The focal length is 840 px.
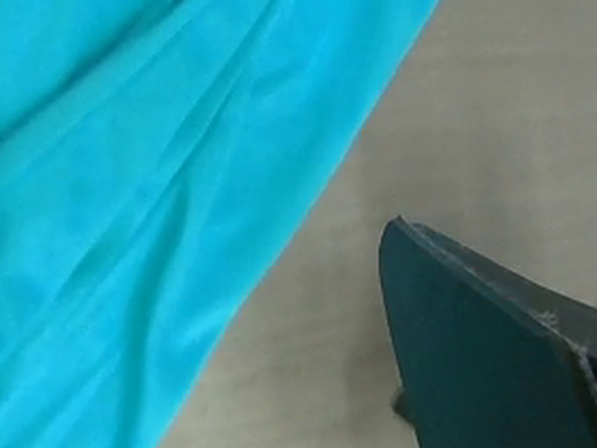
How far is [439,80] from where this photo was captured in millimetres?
491

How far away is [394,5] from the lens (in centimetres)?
46.3

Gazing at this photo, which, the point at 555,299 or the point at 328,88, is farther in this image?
the point at 328,88

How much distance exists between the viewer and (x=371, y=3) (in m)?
0.455

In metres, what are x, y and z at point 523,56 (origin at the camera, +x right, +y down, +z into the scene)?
(0.134, -0.102, 0.527)

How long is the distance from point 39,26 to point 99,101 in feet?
0.145

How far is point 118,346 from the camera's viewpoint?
377 mm

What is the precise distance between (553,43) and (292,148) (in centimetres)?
21.2

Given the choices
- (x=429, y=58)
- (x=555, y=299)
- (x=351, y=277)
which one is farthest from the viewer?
(x=429, y=58)

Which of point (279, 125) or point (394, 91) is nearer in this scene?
point (279, 125)

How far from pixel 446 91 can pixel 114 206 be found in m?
0.218

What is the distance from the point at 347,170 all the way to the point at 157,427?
166 mm

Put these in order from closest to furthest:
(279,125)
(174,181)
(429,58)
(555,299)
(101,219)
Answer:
1. (555,299)
2. (101,219)
3. (174,181)
4. (279,125)
5. (429,58)

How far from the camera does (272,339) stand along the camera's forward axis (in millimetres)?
430

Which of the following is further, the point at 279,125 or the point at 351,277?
the point at 351,277

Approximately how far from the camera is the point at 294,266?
0.437m

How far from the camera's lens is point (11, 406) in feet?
1.137

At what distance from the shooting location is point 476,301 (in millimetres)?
113

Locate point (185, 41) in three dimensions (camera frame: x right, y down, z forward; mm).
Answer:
(-52, -83, 377)

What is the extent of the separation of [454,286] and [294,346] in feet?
1.054

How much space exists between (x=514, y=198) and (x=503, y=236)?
2.4cm

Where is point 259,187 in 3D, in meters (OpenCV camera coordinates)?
(-0.019, -0.018, 0.413)

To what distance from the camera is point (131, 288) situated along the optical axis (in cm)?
37.9
